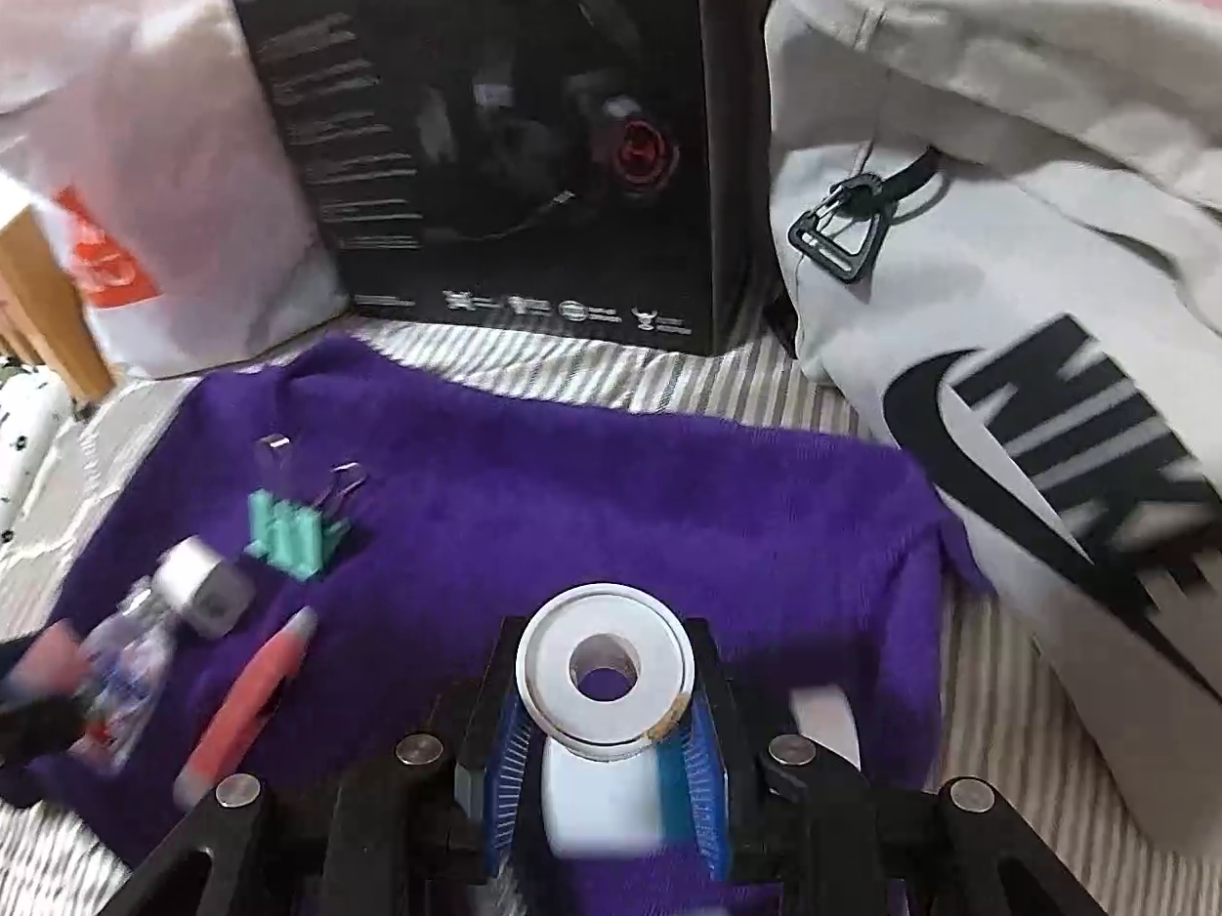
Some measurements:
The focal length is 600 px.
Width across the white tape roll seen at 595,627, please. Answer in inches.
1 inch

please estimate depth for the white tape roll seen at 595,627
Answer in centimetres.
10 centimetres

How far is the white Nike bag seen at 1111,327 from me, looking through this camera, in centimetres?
10 centimetres

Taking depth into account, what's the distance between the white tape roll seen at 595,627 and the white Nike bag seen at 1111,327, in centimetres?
14 centimetres

